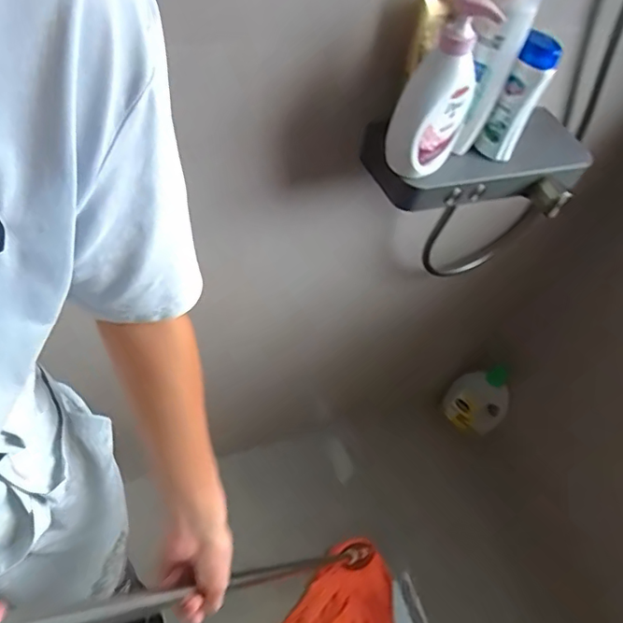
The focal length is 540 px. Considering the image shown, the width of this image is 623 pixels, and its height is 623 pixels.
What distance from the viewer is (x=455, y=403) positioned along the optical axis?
1.599 metres

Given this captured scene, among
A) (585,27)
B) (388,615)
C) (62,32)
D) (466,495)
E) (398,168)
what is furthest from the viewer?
(466,495)

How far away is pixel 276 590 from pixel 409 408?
83.2 centimetres

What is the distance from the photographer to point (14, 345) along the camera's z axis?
0.332 meters

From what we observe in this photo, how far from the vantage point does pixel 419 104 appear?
0.605 meters

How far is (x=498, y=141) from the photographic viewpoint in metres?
0.711

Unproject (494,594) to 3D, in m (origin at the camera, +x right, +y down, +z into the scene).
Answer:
(0.591, 0.913, 1.782)

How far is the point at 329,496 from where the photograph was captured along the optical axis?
2499 mm

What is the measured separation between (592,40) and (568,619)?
1.577 metres

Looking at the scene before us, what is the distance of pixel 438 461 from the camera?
1881 mm

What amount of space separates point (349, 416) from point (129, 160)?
192.5 cm

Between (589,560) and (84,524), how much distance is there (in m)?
1.563

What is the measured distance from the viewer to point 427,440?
6.191ft

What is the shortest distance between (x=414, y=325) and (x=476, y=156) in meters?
1.304

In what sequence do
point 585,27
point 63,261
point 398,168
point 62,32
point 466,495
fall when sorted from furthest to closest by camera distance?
point 466,495, point 585,27, point 398,168, point 63,261, point 62,32

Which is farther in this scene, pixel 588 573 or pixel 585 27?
pixel 588 573

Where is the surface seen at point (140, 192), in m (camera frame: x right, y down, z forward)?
(-0.100, -0.069, 0.308)

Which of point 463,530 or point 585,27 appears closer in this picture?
point 585,27

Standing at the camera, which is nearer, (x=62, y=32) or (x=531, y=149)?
(x=62, y=32)

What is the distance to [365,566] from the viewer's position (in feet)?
4.374

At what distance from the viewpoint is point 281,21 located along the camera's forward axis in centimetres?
61.4

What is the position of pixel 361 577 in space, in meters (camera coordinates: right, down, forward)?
(0.122, 0.645, 1.328)

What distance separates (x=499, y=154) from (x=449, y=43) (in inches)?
7.93
